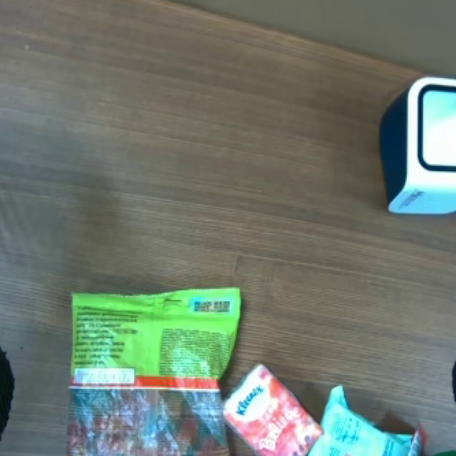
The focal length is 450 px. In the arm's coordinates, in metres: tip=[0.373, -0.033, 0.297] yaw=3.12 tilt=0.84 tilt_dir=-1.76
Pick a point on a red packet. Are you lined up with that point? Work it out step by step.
Red packet: pixel (266, 415)
Spot straight below the gripper: (167, 378)
Offset right in the image ≈ 0.081 m
Offset up in the image ≈ -0.027 m
Image right, in the arm's axes = (cos(yaw), sin(yaw)) = (cos(3.12), sin(3.12)) = (-1.000, 0.022)
Image up, in the arm's axes = (-sin(yaw), cos(yaw)) = (-0.022, -1.000)
Move = offset right × image right + offset up × image up = 0.081 × (-1.000, 0.022) + (-0.027) × (-0.022, -1.000) = (-0.080, 0.029) m
Goal = tip + move = (0.373, -0.033) + (-0.080, 0.029) = (0.293, -0.004) m
Distance to move = √((-0.080)² + 0.029²) = 0.085 m
Lined up (within 0.02 m)? 0.085 ≥ 0.02, so no
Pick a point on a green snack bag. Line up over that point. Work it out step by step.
Green snack bag: pixel (154, 340)
Spot straight below the gripper: (167, 378)
Offset right in the image ≈ -0.013 m
Offset up in the image ≈ 0.029 m
Image right, in the arm's axes = (cos(yaw), sin(yaw)) = (cos(3.12), sin(3.12)) = (-1.000, 0.022)
Image up, in the arm's axes = (-sin(yaw), cos(yaw)) = (-0.022, -1.000)
Move = offset right × image right + offset up × image up = -0.013 × (-1.000, 0.022) + 0.029 × (-0.022, -1.000) = (0.012, -0.029) m
Goal = tip + move = (0.373, -0.033) + (0.012, -0.029) = (0.385, -0.062) m
Distance to move = √(0.012² + (-0.029)²) = 0.031 m
Lined up before the move (within 0.02 m)? 0.031 ≥ 0.02, so no
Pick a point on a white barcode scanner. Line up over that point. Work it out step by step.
White barcode scanner: pixel (433, 125)
Spot straight below the gripper: (167, 378)
Offset right in the image ≈ 0.239 m
Offset up in the image ≈ 0.231 m
Image right, in the arm's axes = (cos(yaw), sin(yaw)) = (cos(3.12), sin(3.12)) = (-1.000, 0.022)
Image up, in the arm's axes = (-sin(yaw), cos(yaw)) = (-0.022, -1.000)
Move = offset right × image right + offset up × image up = 0.239 × (-1.000, 0.022) + 0.231 × (-0.022, -1.000) = (-0.244, -0.226) m
Goal = tip + move = (0.373, -0.033) + (-0.244, -0.226) = (0.129, -0.259) m
Distance to move = √((-0.244)² + (-0.226)²) = 0.333 m
Lined up before the move (within 0.02 m)? 0.333 ≥ 0.02, so no
